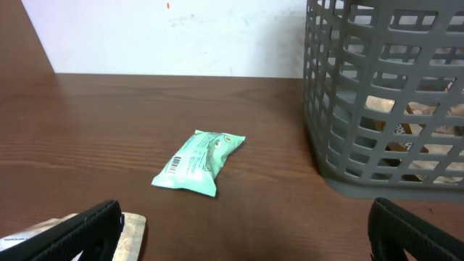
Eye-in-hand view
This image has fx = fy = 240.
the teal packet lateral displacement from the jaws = Left 2in.
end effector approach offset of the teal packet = 7in.
